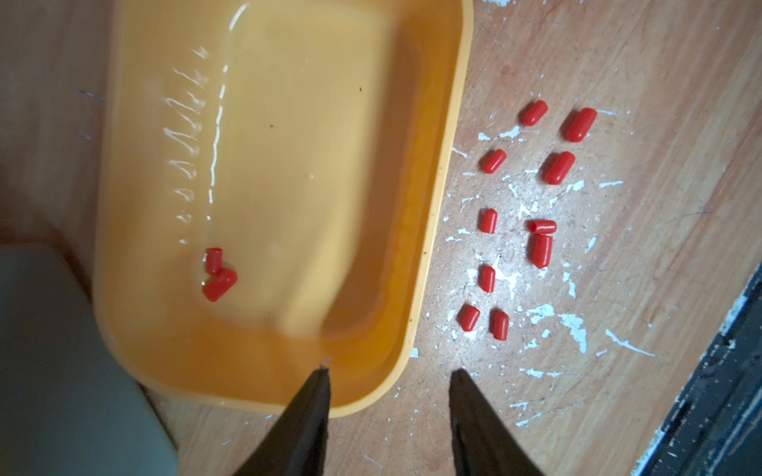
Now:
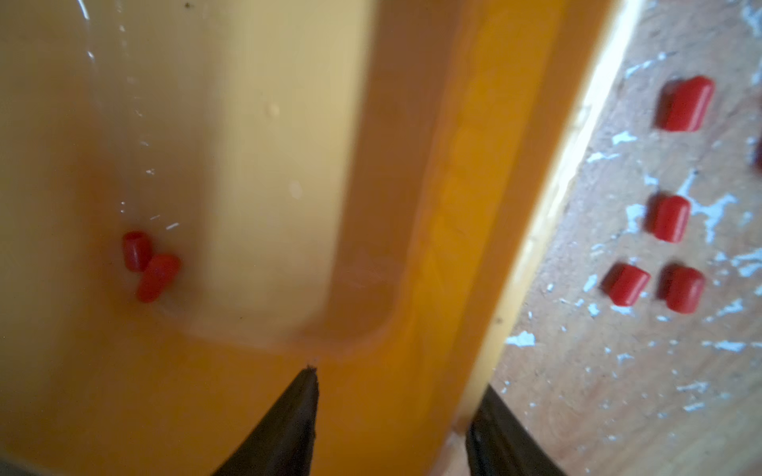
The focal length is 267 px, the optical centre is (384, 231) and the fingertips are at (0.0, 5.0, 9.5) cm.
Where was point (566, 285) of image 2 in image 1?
[437, 314]
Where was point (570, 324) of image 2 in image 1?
[440, 343]
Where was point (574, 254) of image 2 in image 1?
[441, 294]
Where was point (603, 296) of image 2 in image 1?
[458, 325]
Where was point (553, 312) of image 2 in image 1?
[429, 333]
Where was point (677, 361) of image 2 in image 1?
[507, 382]
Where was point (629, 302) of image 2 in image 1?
[469, 328]
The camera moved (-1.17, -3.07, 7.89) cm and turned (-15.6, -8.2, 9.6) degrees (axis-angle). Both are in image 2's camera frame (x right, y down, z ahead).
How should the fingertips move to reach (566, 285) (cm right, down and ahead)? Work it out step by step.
Match in image 1: (437, 314)
Lens distortion: small
Without the rotation = (437, 314) rotated by (15.6, 8.2, -9.6) degrees = (482, 228)
Parallax in x = 482 − 566 = -84 px
Pixels from centre = 482 − 384 = 98 px
Depth = (focal length × move right − pixels from centre × move ahead) ÷ parallax = (267 × (-1.17) − 98 × 7.89) ÷ (-84) = (-312.39 − 773.22) ÷ (-84) = -1085.61 ÷ (-84) = 12.9 cm
Right of the camera ≈ 8.8 cm
Down from the camera ≈ 2.4 cm
Offset = (right, down, depth) − fingertips = (8.8, 2.4, 12.9) − (0.0, 5.0, 9.5) = (8.8, -2.6, 3.4) cm
Between the fingers? no
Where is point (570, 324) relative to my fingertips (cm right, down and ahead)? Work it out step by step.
Match in image 1: (440, 343)
Lens distortion: small
Without the rotation = (440, 343) rotated by (15.6, 8.2, -9.6) degrees = (488, 254)
Parallax in x = 488 − 570 = -82 px
Pixels from centre = 488 − 384 = 104 px
Depth = (focal length × move right − pixels from centre × move ahead) ÷ parallax = (267 × (-1.17) − 104 × 7.89) ÷ (-82) = (-312.39 − 820.56) ÷ (-82) = -1132.95 ÷ (-82) = 13.8 cm
Right of the camera ≈ 9.7 cm
Down from the camera ≈ 4.5 cm
Offset = (right, down, depth) − fingertips = (9.7, 4.5, 13.8) − (0.0, 5.0, 9.5) = (9.7, -0.5, 4.3) cm
Between the fingers? no
